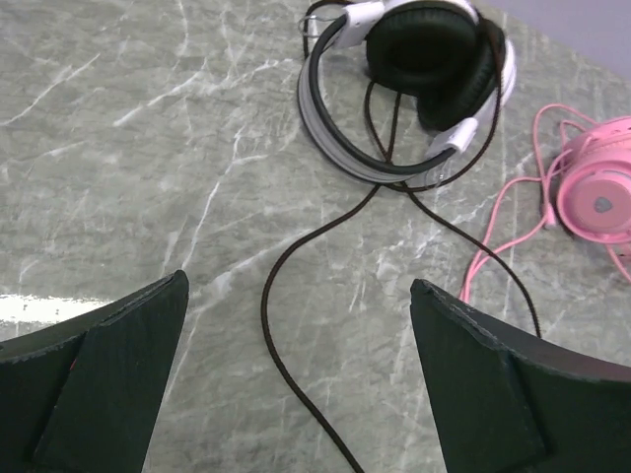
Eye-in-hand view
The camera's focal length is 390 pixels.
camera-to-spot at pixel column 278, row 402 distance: 254 mm.
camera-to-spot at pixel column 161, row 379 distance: 125 mm.
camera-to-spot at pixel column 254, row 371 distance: 254 mm.
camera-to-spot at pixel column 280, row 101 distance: 331 mm.
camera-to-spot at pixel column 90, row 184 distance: 244 mm.
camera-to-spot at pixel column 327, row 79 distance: 364 mm.
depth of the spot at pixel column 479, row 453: 84 mm.
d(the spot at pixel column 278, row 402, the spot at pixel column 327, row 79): 284 mm.
